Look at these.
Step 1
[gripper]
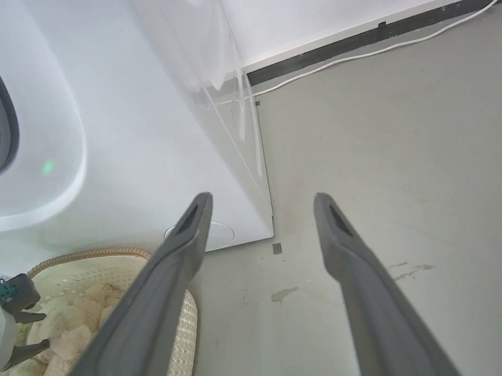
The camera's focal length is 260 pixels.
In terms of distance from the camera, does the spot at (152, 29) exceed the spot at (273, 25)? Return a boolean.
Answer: False
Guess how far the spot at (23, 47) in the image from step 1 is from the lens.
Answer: Roughly 19.4 centimetres
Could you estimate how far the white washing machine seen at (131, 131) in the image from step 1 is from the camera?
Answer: Roughly 24.3 centimetres
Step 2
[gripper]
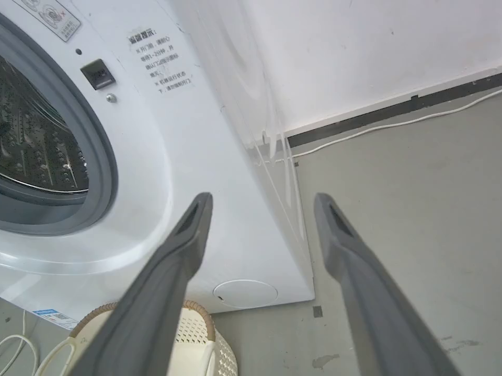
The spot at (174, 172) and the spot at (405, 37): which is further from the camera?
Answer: The spot at (405, 37)
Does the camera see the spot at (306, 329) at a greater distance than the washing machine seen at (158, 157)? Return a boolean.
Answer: True
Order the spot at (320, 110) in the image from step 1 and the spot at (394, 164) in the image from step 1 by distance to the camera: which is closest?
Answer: The spot at (394, 164) in the image from step 1
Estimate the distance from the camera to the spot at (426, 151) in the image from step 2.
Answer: Roughly 64.3 centimetres
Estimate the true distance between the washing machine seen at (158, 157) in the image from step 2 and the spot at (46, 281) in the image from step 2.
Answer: Roughly 37.1 centimetres
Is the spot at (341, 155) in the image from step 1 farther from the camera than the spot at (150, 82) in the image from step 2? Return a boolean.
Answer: True
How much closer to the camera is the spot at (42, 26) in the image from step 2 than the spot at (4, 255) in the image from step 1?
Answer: 22.7 centimetres
